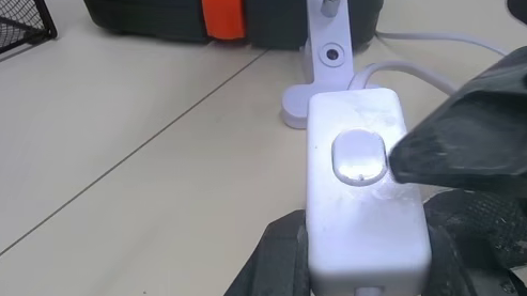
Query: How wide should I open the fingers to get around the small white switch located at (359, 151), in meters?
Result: 0.011 m
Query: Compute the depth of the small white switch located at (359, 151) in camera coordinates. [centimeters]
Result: 8.9 cm
